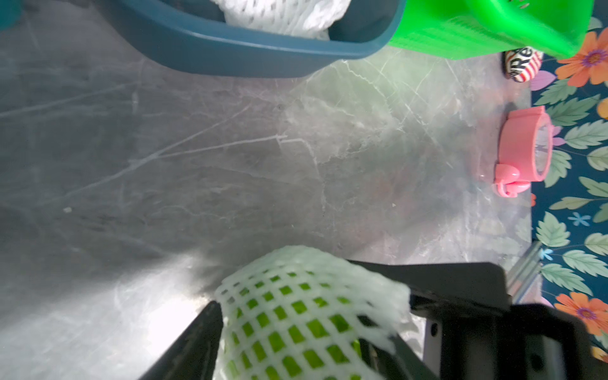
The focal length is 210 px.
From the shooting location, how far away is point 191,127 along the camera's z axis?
0.428 feet

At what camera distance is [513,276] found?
42.9 cm

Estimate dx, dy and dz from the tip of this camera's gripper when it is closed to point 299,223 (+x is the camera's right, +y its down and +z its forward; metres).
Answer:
(0.004, -0.027, 0.077)

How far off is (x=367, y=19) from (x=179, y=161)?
137 millimetres

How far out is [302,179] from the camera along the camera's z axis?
0.563 feet

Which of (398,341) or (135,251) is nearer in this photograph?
(398,341)

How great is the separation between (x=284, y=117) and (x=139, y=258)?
0.413 ft

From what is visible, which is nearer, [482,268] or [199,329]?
[199,329]

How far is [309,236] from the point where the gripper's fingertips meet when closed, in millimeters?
85

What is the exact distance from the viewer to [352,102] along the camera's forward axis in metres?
0.193

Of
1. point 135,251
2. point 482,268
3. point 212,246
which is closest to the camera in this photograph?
point 482,268

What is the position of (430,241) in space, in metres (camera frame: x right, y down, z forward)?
(0.175, 0.060, 0.272)

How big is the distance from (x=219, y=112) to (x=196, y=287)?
0.107 m

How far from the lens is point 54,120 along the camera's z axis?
0.101 m

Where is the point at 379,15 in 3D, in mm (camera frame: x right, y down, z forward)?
(48, -93, 119)

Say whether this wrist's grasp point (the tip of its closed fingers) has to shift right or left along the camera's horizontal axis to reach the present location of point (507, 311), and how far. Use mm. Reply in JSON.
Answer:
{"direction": "right", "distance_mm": 95}

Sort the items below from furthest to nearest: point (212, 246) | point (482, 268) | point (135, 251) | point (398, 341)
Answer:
point (212, 246) → point (135, 251) → point (482, 268) → point (398, 341)

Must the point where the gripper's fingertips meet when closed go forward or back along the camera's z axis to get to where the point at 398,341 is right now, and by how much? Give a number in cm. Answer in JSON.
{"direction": "back", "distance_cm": 2.7}

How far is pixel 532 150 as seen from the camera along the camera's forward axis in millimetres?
329

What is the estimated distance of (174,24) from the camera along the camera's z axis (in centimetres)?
7.0

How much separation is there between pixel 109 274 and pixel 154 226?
3.1 cm

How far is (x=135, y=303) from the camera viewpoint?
0.122 m

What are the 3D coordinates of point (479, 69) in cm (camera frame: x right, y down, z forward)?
(27.5, -16.9, 31.4)

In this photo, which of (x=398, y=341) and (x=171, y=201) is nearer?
(x=398, y=341)

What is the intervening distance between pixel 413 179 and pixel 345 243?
11.8cm

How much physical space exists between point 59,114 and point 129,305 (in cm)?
9.9

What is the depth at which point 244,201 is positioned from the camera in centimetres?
14.9
